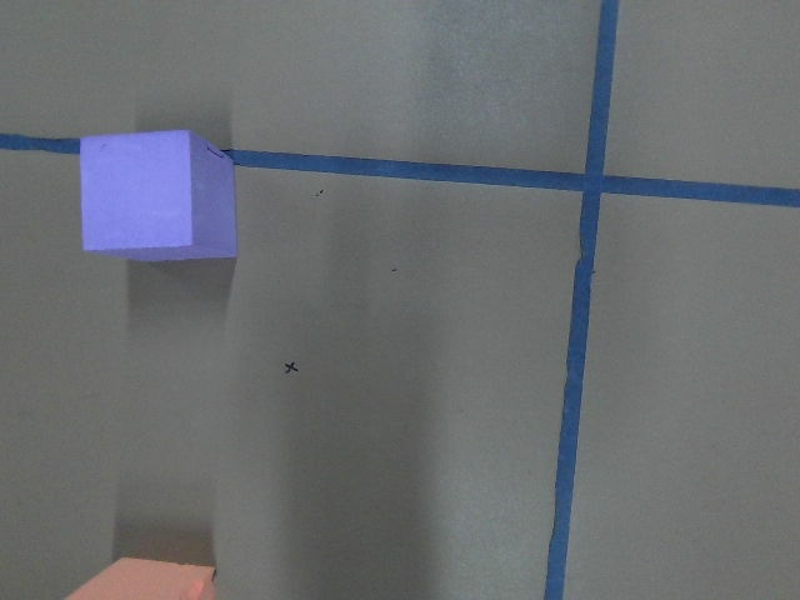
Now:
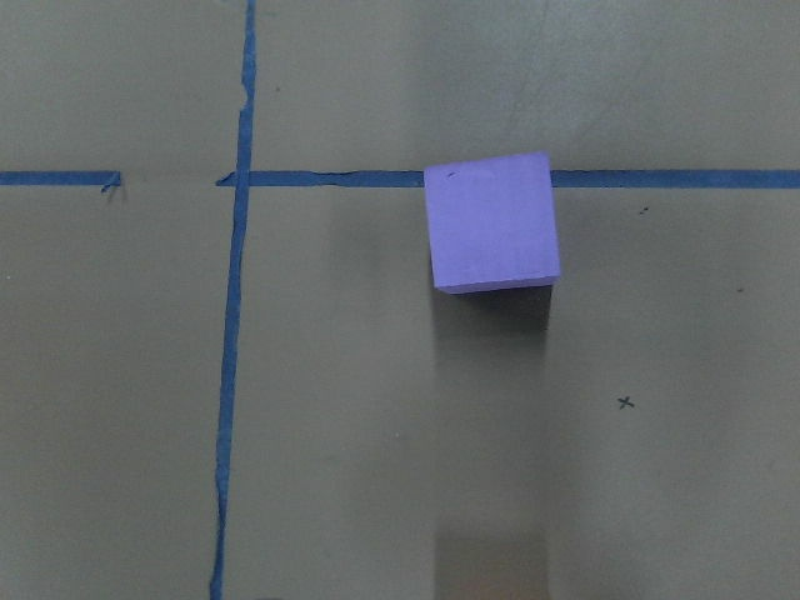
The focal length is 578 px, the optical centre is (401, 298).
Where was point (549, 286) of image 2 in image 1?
[230, 259]
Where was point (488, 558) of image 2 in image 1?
[164, 507]
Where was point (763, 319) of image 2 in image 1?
[411, 297]
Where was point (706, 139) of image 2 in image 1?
[376, 132]
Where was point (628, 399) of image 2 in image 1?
[293, 364]
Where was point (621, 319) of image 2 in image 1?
[293, 292]
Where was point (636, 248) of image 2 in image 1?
[310, 227]
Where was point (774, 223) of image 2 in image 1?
[426, 212]
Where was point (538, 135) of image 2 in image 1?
[232, 117]
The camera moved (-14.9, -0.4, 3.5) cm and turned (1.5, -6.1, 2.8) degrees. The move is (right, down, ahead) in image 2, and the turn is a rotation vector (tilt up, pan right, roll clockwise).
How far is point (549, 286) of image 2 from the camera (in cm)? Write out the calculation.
Same point in image 1: (230, 259)
Lens distortion: small
Without the rotation = (230, 259) rotated by (-1.5, 6.1, -2.8) degrees = (294, 282)
Disparity in x = 294 - 549 = -255 px
Pixels from centre = 294 - 401 = -107 px
Depth = (focal length * move right - pixels from centre * move ahead) / disparity = (578 * (-14.9) - (-107) * 3.5) / (-255) = (-8612.2 - (-374.5)) / (-255) = -8237.7 / (-255) = 32.3 cm
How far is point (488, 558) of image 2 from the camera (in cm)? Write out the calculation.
Same point in image 1: (164, 507)
Lens distortion: small
Without the rotation = (164, 507) rotated by (-1.5, 6.1, -2.8) degrees = (242, 526)
Disparity in x = 242 - 488 = -246 px
Pixels from centre = 242 - 401 = -159 px
Depth = (focal length * move right - pixels from centre * move ahead) / disparity = (578 * (-14.9) - (-159) * 3.5) / (-246) = (-8612.2 - (-556.5)) / (-246) = -8055.7 / (-246) = 32.7 cm
